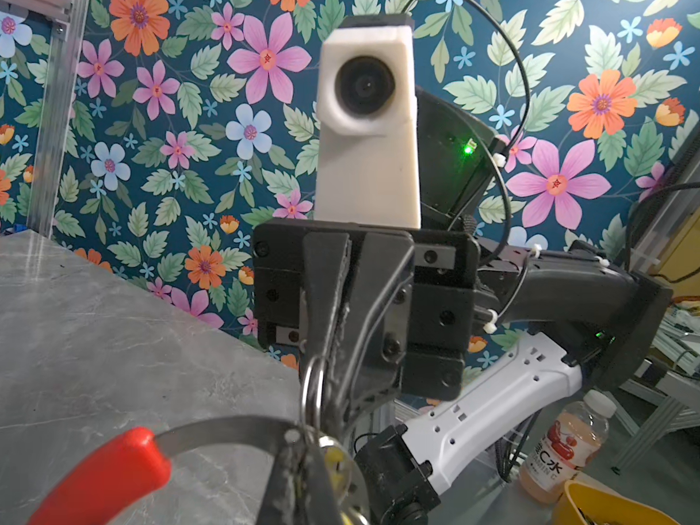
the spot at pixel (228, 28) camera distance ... 61.9 centimetres
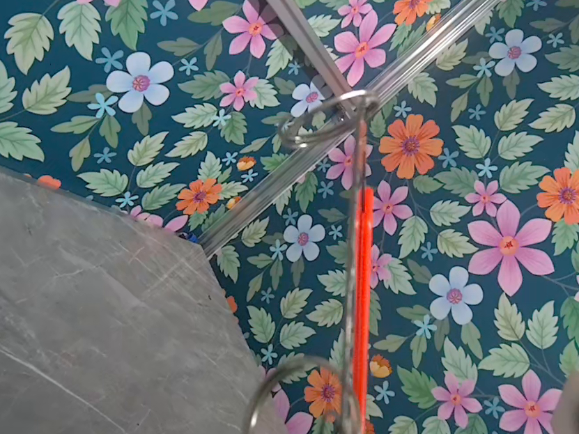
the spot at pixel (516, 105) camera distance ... 77.7 centimetres
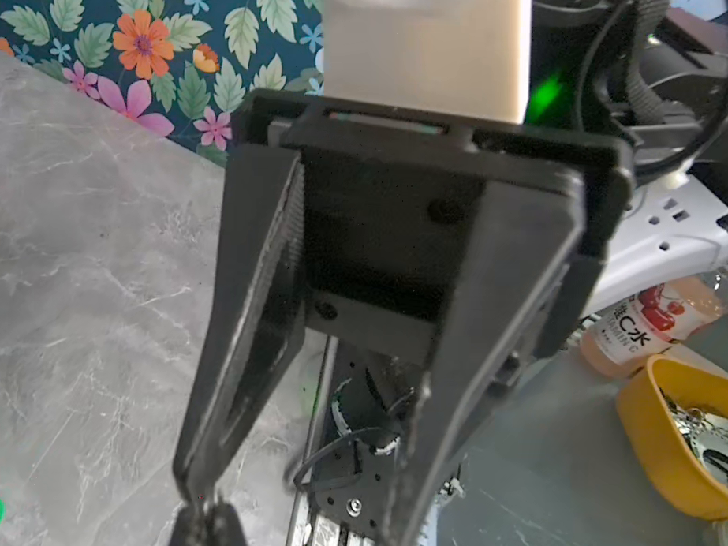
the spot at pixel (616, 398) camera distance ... 75.8 centimetres
